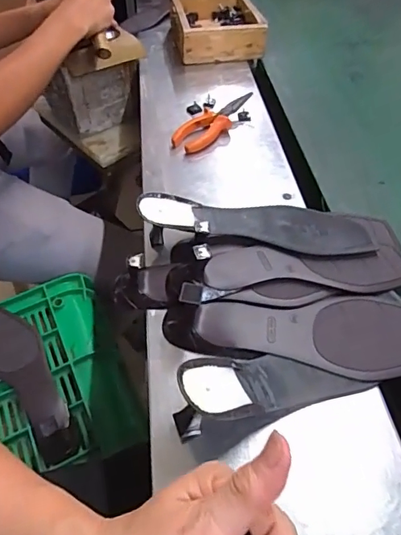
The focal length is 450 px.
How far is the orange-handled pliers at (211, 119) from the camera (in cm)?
67.4
